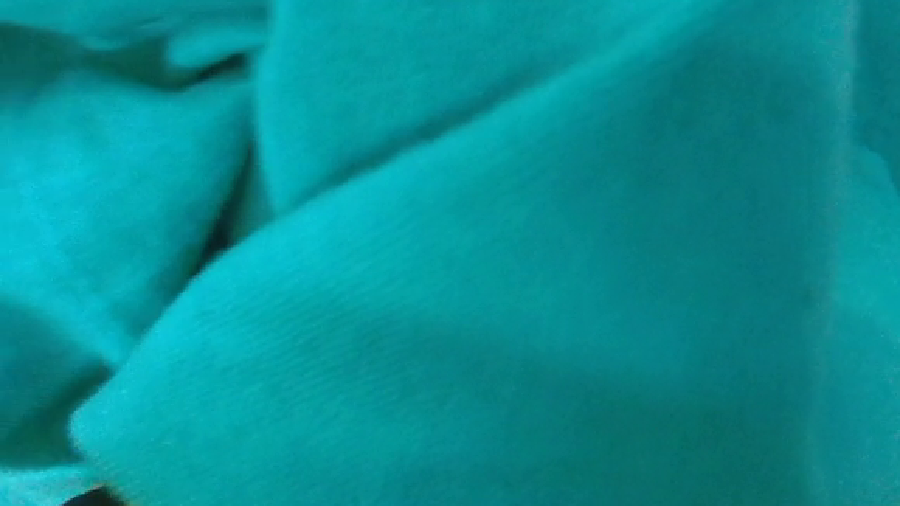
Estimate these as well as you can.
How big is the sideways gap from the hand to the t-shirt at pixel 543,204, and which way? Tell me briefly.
Close to 0.4 centimeters to the right.

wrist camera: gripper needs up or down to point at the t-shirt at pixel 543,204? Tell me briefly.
Up, as the camera sees it.

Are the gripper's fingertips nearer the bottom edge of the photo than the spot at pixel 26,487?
No.

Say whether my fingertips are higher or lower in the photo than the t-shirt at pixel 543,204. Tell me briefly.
In the photo, the fingertips appear lower than the t-shirt at pixel 543,204.

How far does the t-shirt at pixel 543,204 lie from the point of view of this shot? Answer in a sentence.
The t-shirt at pixel 543,204 sits about 7.2 centimeters away.

